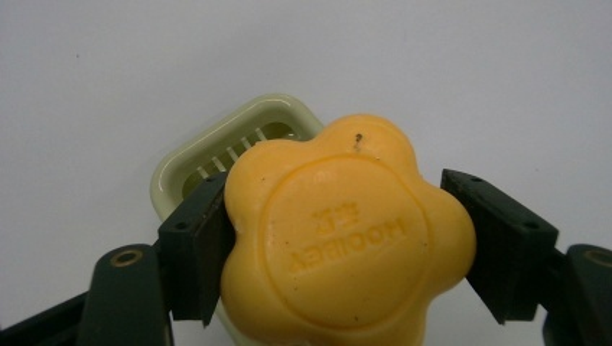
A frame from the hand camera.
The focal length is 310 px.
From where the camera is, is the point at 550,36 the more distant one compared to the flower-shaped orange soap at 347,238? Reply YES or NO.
YES.
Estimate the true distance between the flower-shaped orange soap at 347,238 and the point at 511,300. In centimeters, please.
Approximately 4.0 centimeters.
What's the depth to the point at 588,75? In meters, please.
Approximately 0.194 meters.
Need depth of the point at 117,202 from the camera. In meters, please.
Approximately 0.173 meters.
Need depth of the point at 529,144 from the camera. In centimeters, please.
Approximately 18.1 centimeters.
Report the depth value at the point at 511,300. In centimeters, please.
Approximately 7.0 centimeters.
